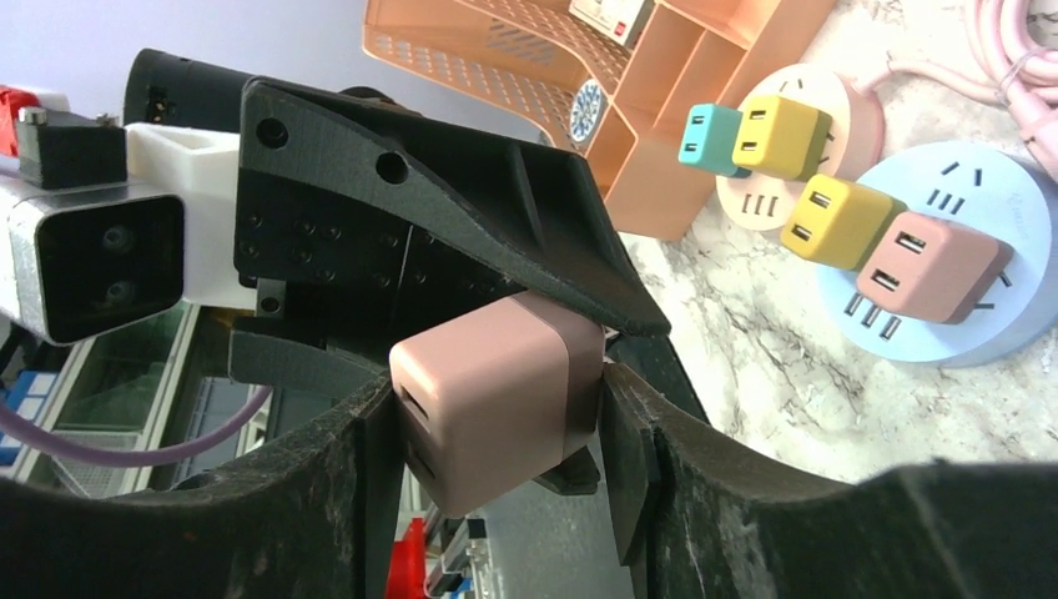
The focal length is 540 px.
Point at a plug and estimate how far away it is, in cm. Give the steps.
Position in the image: (842, 215)
Endpoints: (821, 264), (861, 185)
Size in the image = √((861 - 821)² + (264 - 185)²) = 89 px
True size ≈ 4.1 cm
Distance from the camera = focal length · true size / size in the image = 540 · 4.1 / 89 = 24.9 cm
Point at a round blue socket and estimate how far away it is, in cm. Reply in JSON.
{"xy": [963, 184], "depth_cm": 24.5}
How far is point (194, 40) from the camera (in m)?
0.623
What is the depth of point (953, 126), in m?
0.279
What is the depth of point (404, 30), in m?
0.598
